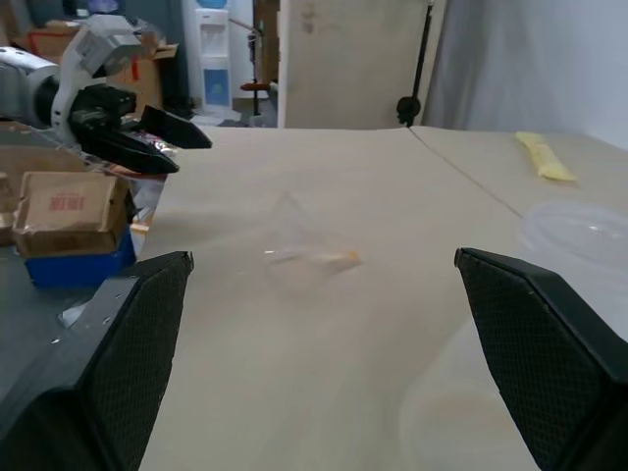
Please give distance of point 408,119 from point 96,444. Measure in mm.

~1076 mm

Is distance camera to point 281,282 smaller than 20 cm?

no

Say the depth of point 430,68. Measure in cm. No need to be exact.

It's about 101 cm away.

